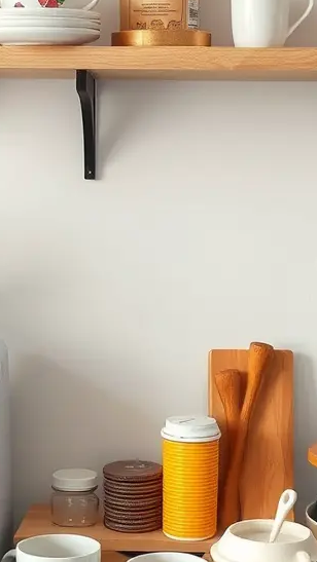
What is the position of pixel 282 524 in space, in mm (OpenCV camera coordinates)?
(147, 287, 1264)

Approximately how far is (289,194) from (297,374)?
0.82ft

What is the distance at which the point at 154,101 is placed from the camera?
150cm

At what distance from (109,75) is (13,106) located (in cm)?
14

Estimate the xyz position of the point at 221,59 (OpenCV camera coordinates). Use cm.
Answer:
(7, -26, 131)

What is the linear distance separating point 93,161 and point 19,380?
323 millimetres

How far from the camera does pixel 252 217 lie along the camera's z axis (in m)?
1.51

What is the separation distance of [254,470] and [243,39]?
0.57 m

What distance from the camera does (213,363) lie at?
150cm

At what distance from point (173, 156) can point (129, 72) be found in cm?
14

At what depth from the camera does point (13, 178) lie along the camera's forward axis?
1.51m

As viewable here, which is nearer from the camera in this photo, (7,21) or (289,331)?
(7,21)

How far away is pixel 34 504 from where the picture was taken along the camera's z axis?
4.97 ft

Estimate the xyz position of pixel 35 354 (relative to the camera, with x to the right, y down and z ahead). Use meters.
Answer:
(-0.17, 0.10, 1.52)

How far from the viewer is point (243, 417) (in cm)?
147

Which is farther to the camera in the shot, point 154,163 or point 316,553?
point 154,163

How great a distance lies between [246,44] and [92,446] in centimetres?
59

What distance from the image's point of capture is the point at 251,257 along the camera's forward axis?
1514 millimetres

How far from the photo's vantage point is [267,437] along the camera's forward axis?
150 cm

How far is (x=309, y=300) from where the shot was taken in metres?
1.52
